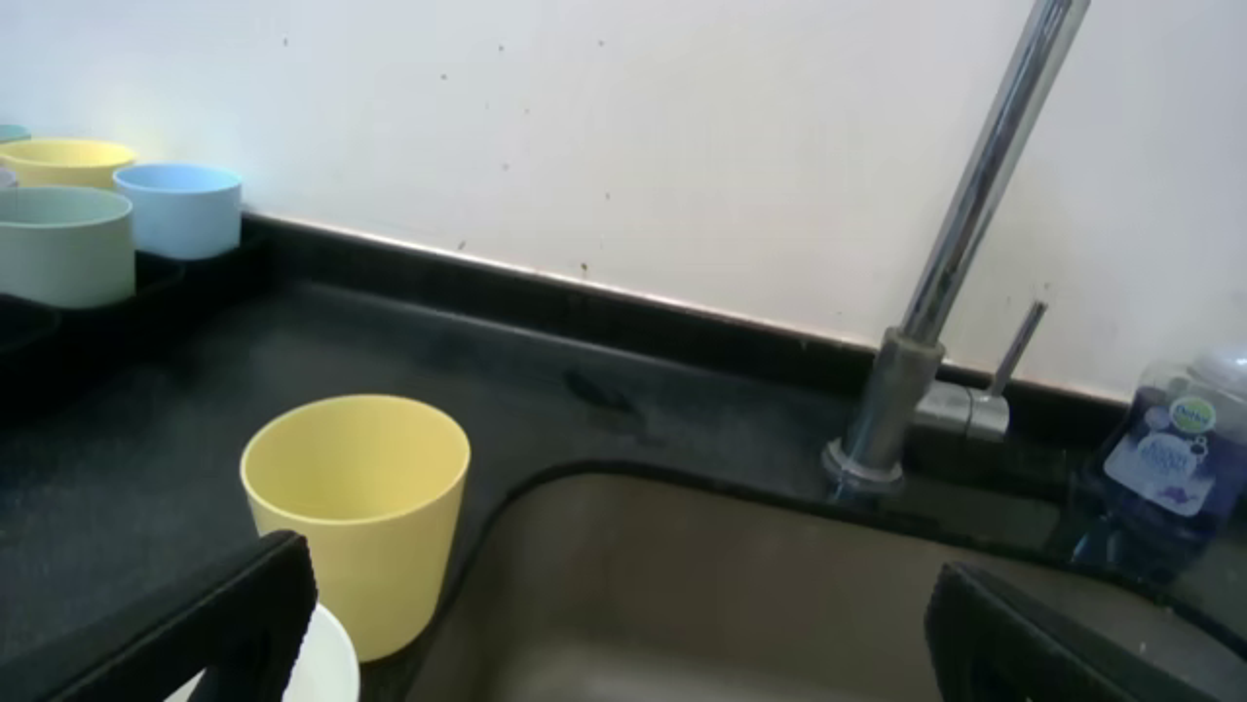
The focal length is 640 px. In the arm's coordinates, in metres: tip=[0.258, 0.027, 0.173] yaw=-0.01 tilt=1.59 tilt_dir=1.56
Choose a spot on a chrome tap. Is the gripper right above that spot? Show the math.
Chrome tap: pixel (975, 215)
Going straight down, the gripper lands: below the picture
Gap right in the picture ≈ 0.181 m
Gap up in the picture ≈ 0.263 m
Picture right, in the arm's axes = (cos(yaw), sin(yaw)) = (cos(-0.01), sin(-0.01)) = (1.000, -0.010)
Picture up, in the arm's axes = (-sin(yaw), cos(yaw)) = (0.010, 1.000)
Move = gap right × picture right + gap up × picture up = 0.181 × (1.000, -0.010) + 0.263 × (0.010, 1.000) = (0.184, 0.261) m
New position = tip + move = (0.258, 0.027) + (0.184, 0.261) = (0.442, 0.288) m
Length of the move = √(0.184² + 0.261²) = 0.319 m
Lined up (within 0.02 m)? 0.319 ≥ 0.02, so no
